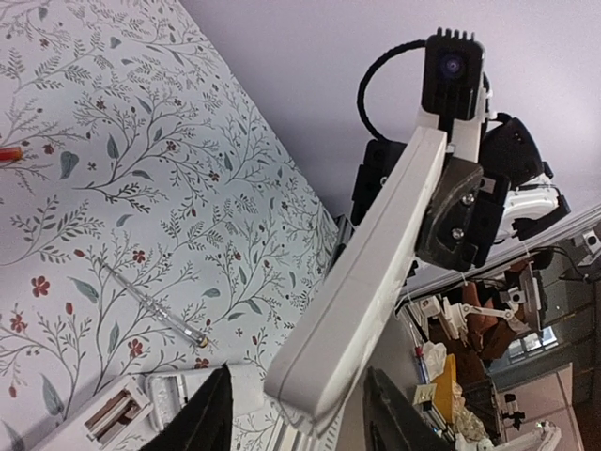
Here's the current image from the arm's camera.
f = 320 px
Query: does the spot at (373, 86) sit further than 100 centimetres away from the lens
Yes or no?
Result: no
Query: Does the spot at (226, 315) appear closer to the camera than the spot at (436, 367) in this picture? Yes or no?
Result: yes
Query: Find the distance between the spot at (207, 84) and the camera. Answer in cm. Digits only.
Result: 51.1
